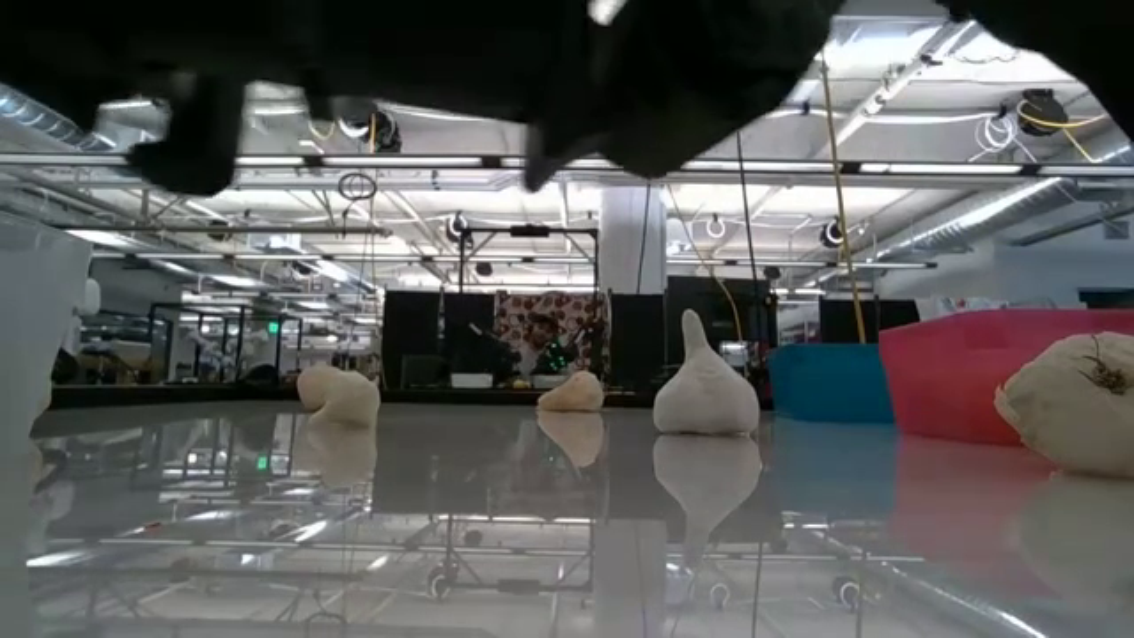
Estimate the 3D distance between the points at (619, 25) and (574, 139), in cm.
4.6
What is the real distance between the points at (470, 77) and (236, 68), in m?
0.064
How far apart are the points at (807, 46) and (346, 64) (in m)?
0.138
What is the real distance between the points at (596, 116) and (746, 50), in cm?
4.6
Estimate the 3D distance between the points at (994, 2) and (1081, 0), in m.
0.036
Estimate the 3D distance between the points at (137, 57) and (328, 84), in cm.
4.8
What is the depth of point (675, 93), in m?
0.169
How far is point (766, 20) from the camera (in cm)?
16.1
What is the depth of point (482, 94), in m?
0.167
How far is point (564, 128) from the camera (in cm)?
15.9
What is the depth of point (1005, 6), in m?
0.306
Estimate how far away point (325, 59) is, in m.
0.153
